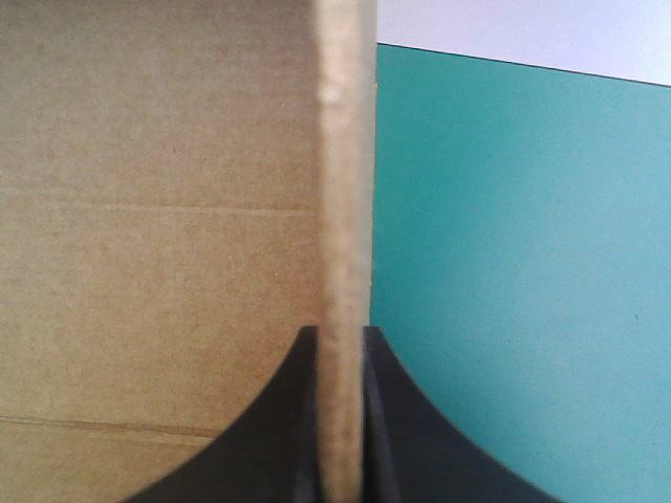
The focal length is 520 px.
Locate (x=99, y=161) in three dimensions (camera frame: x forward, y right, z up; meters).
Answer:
(0.166, -0.075, 0.021)

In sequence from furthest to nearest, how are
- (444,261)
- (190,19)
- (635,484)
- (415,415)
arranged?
(444,261), (635,484), (190,19), (415,415)

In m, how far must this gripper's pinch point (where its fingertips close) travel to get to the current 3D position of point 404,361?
0.321

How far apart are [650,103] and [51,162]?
0.474m

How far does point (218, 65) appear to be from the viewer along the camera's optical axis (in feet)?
0.522

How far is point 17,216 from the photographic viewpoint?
0.173 metres

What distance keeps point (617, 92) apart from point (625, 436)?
294 millimetres

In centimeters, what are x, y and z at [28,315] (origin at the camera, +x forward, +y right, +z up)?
(17.8, -10.4, -3.0)

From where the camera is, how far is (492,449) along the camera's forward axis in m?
0.379

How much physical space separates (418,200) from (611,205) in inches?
6.29

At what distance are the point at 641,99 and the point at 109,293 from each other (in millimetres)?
468

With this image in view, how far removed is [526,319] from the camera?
1.342ft

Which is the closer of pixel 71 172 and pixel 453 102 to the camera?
pixel 71 172

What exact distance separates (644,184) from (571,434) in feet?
0.681

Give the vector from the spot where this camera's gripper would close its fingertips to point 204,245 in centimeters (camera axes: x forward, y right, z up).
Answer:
(4.6, -4.3, 2.6)

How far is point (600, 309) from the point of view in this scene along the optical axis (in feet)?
1.295

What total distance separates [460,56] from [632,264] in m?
0.277

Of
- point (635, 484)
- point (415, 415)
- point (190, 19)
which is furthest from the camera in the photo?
point (635, 484)

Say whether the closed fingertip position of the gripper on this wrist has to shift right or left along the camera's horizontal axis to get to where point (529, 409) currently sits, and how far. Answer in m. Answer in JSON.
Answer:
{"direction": "right", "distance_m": 0.141}

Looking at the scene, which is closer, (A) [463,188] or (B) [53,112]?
(B) [53,112]

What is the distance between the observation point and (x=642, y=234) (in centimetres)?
40.8

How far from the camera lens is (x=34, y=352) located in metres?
0.180

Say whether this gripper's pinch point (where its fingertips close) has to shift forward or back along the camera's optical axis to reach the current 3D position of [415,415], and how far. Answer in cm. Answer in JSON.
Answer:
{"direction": "back", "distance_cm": 4.0}

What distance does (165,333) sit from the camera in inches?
6.83

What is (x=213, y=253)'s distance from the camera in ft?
0.552

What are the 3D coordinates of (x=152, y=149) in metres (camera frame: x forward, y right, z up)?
(0.164, -0.057, 0.025)
